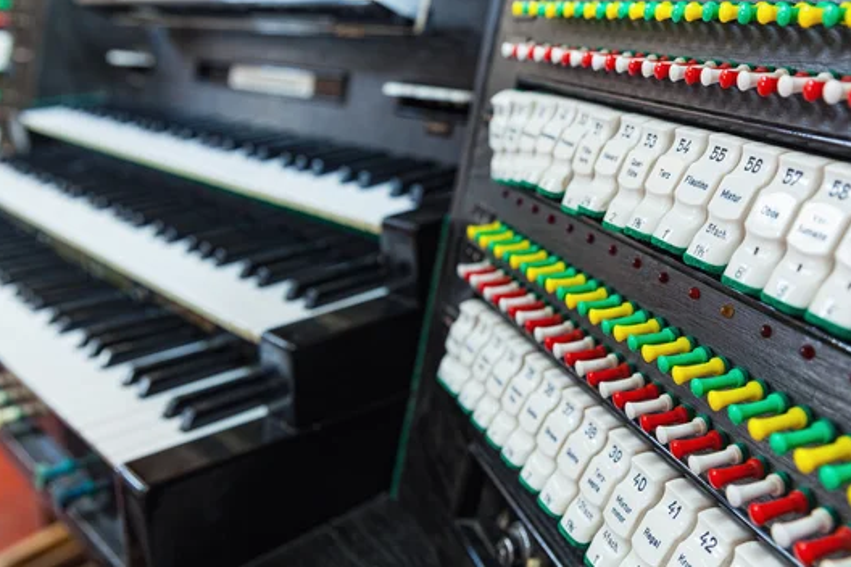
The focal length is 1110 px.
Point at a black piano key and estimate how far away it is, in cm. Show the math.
Location: (184, 358)
Opposite edges: (124, 376), (240, 342)
Apparent span = sqrt((240 - 124)**2 + (376 - 342)**2) = 121 px
Real span ~ 7.0 cm
Distance = focal length * real span / apparent span = 1110 * 7.0 / 121 = 64.2 cm
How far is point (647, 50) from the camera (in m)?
0.41
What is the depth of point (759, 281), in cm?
33.7
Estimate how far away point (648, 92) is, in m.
0.40
